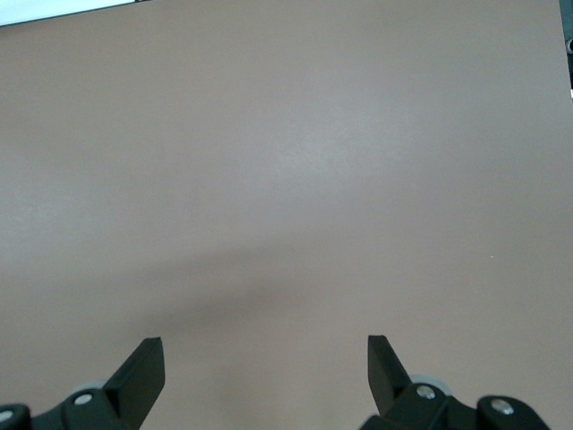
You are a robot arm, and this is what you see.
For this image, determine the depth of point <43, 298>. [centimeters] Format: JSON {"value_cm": 65.4}
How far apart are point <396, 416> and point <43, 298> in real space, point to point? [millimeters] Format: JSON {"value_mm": 760}
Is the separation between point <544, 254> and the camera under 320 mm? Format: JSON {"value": false}
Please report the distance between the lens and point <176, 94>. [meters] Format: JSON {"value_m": 0.636}
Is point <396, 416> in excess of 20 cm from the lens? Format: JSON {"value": false}
